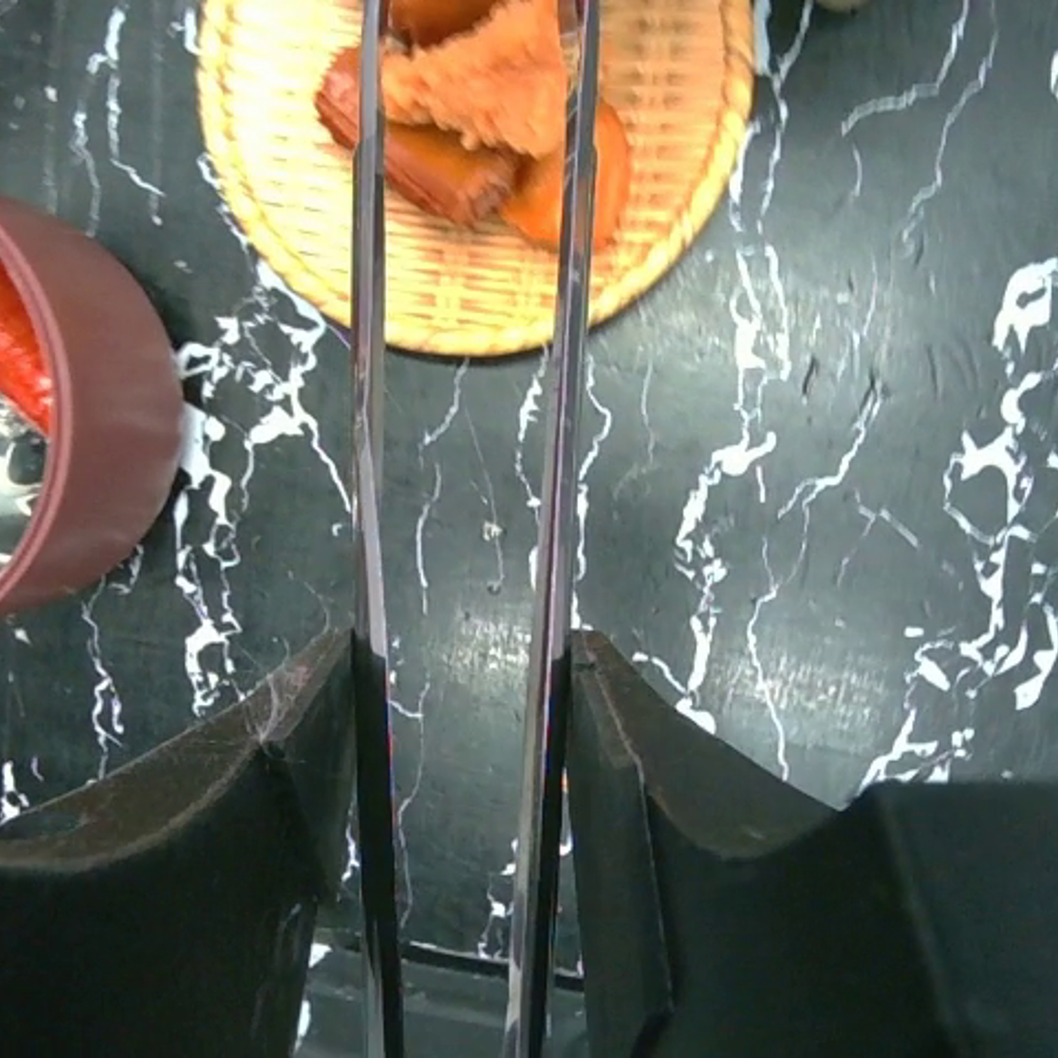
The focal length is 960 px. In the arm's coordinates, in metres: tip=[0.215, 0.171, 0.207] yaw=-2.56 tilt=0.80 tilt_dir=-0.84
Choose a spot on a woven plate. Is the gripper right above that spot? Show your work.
Woven plate: at (470, 281)
Spot straight below the gripper: (558, 541)
Gap right in the image: about -0.027 m
Gap up in the image: about 0.087 m
Image right, in the arm's axes = (cos(yaw), sin(yaw)) = (cos(-2.56), sin(-2.56)) = (-0.836, -0.549)
Image up, in the arm's axes = (-sin(yaw), cos(yaw)) = (0.549, -0.836)
Move = gap right * image right + gap up * image up = -0.027 * (-0.836, -0.549) + 0.087 * (0.549, -0.836) = (0.070, -0.058) m
New position = tip + move = (0.215, 0.171) + (0.070, -0.058) = (0.285, 0.113) m
Distance to move = sqrt(0.070^2 + (-0.058)^2) = 0.091 m
Lined up (within 0.02 m)? 0.091 >= 0.02, so no
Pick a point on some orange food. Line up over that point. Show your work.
Orange food: at (536, 208)
Spot straight below the gripper: (558, 541)
Gap right in the image: about -0.004 m
Gap up in the image: about 0.107 m
Image right, in the arm's axes = (cos(yaw), sin(yaw)) = (cos(-2.56), sin(-2.56)) = (-0.836, -0.549)
Image up, in the arm's axes = (-sin(yaw), cos(yaw)) = (0.549, -0.836)
Move = gap right * image right + gap up * image up = -0.004 * (-0.836, -0.549) + 0.107 * (0.549, -0.836) = (0.062, -0.087) m
New position = tip + move = (0.215, 0.171) + (0.062, -0.087) = (0.277, 0.084) m
Distance to move = sqrt(0.062^2 + (-0.087)^2) = 0.107 m
Lined up before moving (within 0.02 m)? 0.107 >= 0.02, so no
